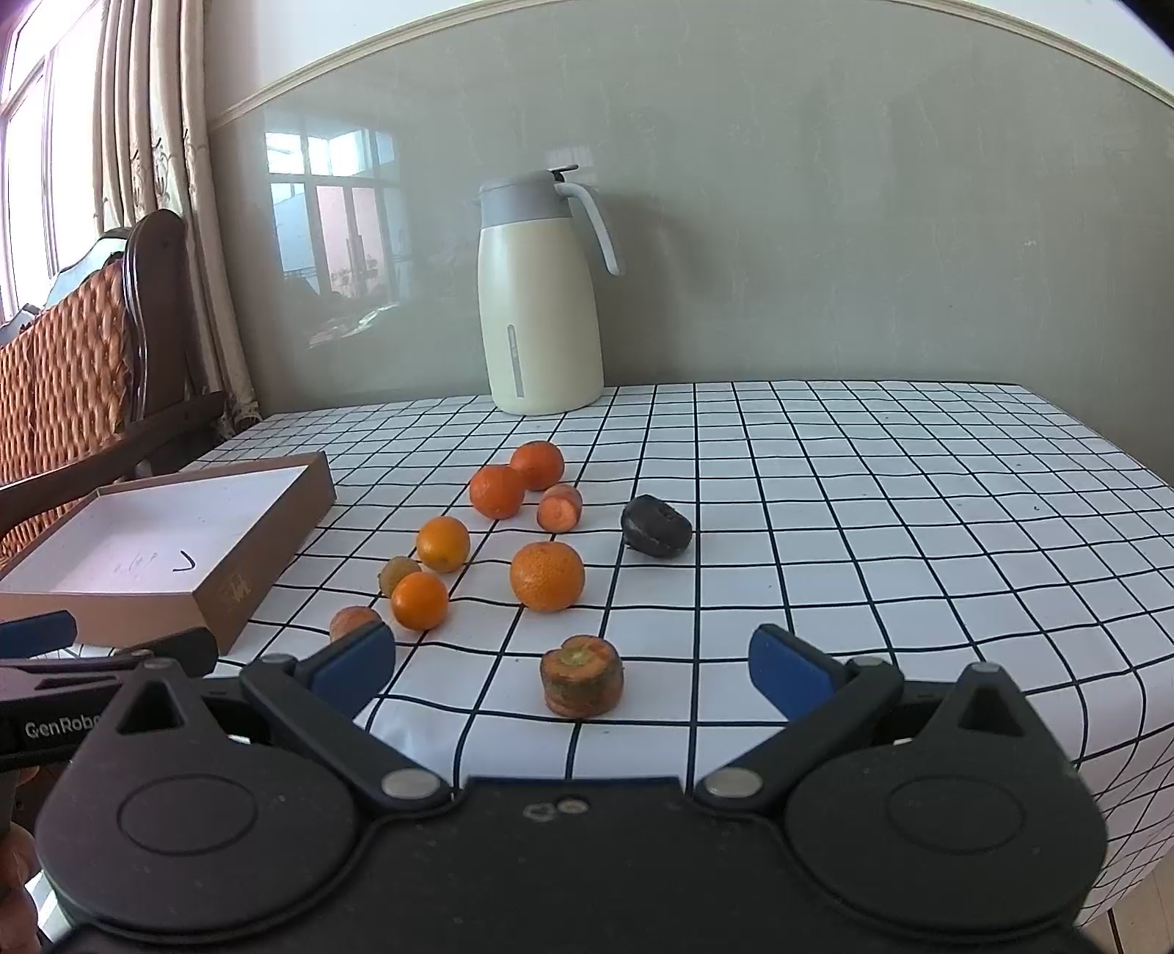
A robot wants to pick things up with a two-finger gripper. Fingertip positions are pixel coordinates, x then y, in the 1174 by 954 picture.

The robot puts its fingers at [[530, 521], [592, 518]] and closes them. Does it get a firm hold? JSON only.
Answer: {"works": true}

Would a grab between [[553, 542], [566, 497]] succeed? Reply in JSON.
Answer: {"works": true}

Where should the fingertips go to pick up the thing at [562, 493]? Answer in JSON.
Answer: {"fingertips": [[523, 523], [597, 512]]}

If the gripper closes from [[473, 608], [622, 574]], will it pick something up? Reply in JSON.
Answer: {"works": true}

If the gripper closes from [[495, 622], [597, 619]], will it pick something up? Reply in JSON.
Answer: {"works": false, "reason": "misses"}

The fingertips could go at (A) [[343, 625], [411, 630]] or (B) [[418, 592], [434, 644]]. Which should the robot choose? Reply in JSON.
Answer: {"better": "B", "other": "finger_hits_object"}

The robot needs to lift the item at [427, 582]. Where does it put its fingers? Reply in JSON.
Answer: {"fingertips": [[365, 639], [481, 593]]}

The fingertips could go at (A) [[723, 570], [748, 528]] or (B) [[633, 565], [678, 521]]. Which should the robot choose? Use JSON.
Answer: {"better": "B", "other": "misses"}

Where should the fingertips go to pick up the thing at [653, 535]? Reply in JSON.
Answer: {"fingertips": [[616, 530], [707, 547]]}

